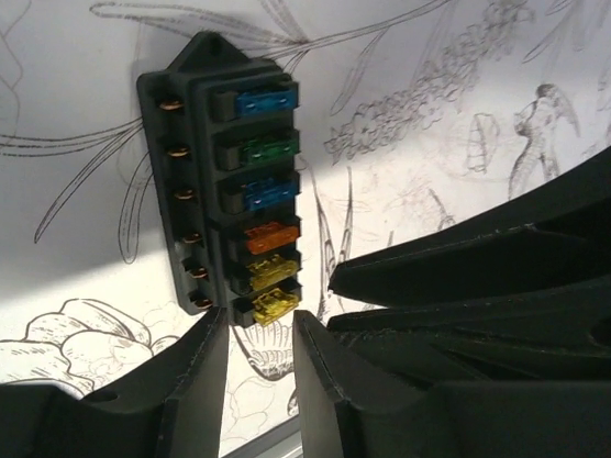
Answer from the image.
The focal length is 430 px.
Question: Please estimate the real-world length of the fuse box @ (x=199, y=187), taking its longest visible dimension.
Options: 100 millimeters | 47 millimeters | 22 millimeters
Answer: 100 millimeters

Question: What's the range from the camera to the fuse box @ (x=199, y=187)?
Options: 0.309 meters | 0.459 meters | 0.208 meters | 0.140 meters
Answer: 0.140 meters

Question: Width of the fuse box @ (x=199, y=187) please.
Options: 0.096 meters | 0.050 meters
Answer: 0.050 meters

